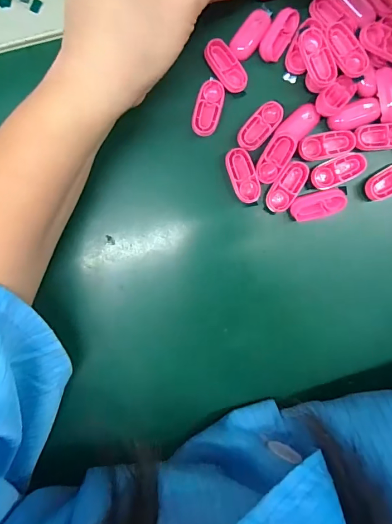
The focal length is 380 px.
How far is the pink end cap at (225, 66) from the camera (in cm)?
23.2
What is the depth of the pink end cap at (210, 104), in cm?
23.2
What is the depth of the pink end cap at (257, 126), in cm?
23.1
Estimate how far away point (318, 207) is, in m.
0.23
